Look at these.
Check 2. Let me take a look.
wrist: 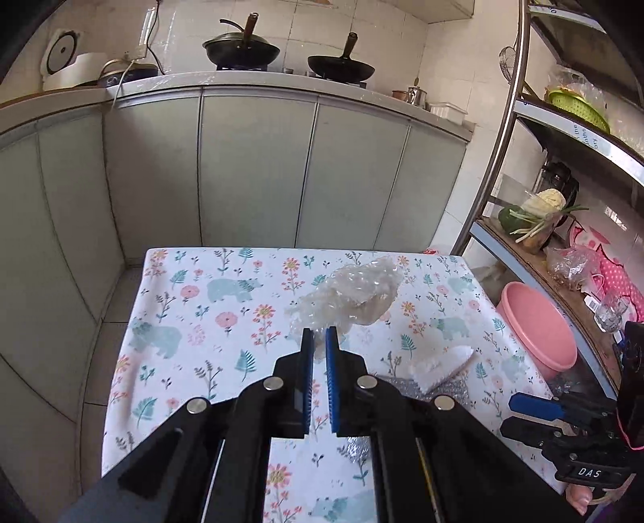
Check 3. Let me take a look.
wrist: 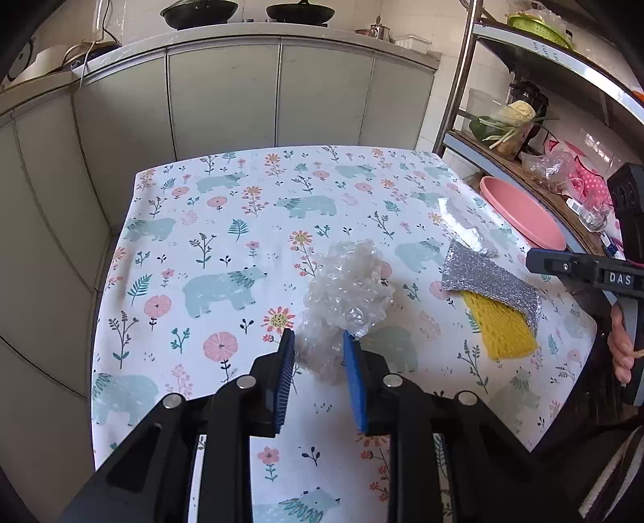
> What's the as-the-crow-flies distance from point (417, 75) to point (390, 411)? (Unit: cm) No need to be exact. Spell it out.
One hundred thirty-one centimetres.
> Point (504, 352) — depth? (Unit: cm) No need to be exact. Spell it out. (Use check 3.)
Fifteen centimetres.
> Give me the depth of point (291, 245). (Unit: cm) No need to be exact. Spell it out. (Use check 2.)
One hundred seven centimetres.
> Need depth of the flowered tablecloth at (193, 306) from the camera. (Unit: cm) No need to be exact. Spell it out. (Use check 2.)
Twenty-four centimetres.
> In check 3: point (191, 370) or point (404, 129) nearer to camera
Point (191, 370).
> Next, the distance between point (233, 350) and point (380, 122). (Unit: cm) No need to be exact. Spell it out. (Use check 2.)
Ninety-three centimetres.
